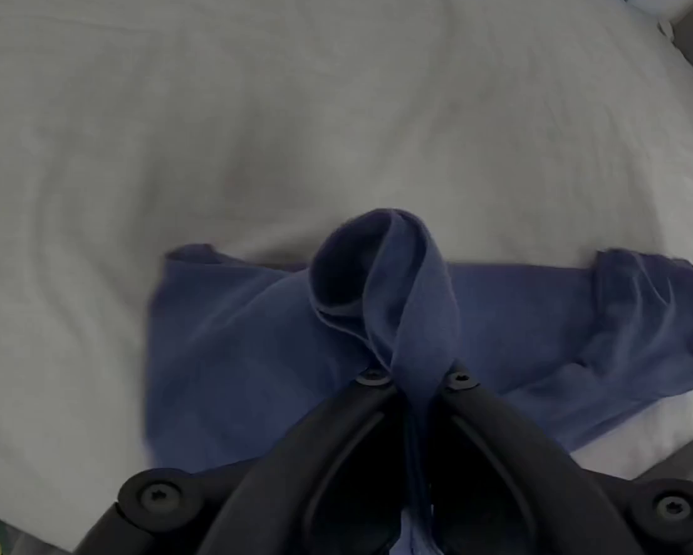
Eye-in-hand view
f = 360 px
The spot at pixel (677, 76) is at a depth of 50.5 cm.
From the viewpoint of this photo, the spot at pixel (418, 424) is 9.6 cm away.
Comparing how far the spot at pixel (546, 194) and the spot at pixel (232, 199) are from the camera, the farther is the spot at pixel (546, 194).
